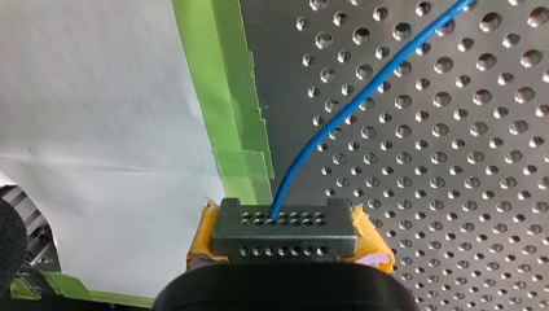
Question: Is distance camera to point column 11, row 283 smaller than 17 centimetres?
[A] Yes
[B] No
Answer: [B]

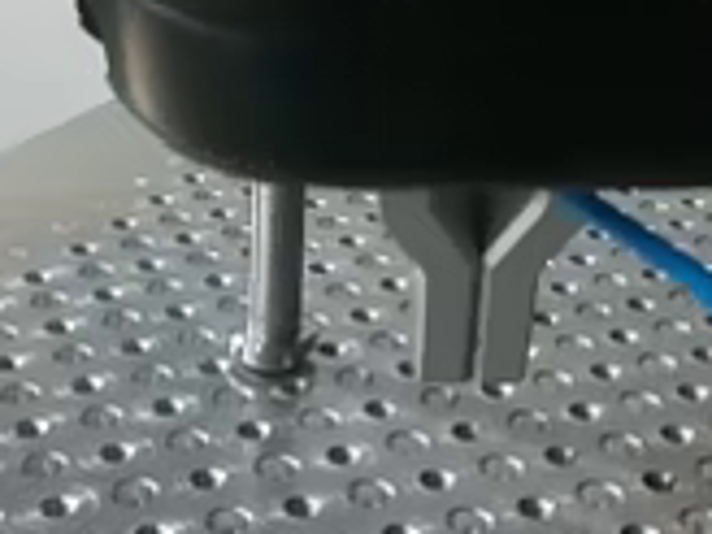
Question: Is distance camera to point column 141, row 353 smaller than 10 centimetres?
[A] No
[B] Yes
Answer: [A]

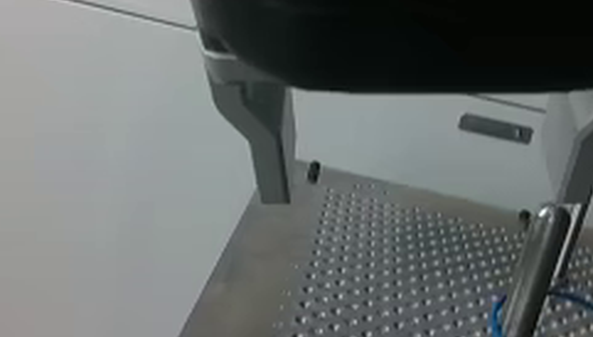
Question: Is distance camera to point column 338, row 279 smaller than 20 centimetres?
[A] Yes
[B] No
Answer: [B]

